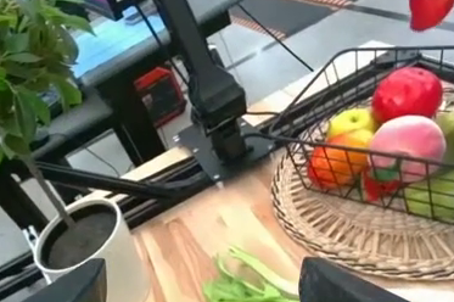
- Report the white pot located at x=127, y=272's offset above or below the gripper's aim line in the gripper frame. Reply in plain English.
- The up/down offset of the white pot located at x=127, y=272 from the tool axis, in the tool frame, is 22.0 cm down.
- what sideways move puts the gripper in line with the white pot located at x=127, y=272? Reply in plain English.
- Roughly 6.9 cm to the left for the white pot located at x=127, y=272.
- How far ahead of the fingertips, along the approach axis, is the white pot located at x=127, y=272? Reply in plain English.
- Roughly 38.1 cm ahead of the tips.
